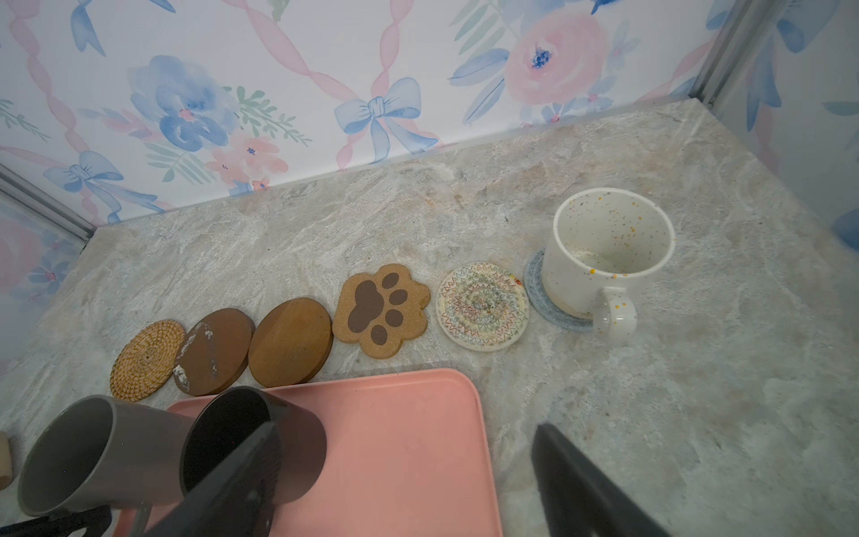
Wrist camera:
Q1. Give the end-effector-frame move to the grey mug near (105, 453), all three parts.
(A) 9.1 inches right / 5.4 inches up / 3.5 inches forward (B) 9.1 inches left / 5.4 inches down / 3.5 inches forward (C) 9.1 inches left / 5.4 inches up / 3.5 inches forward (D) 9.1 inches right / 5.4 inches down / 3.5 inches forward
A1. (B) 9.1 inches left / 5.4 inches down / 3.5 inches forward

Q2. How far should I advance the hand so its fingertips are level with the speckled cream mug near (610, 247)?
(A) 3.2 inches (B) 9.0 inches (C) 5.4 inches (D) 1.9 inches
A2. (B) 9.0 inches

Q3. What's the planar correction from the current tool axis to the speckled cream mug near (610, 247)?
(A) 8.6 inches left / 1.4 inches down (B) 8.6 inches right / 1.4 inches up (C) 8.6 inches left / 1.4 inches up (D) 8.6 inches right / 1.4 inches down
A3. (D) 8.6 inches right / 1.4 inches down

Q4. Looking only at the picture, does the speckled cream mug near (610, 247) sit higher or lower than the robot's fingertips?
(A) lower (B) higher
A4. (B) higher

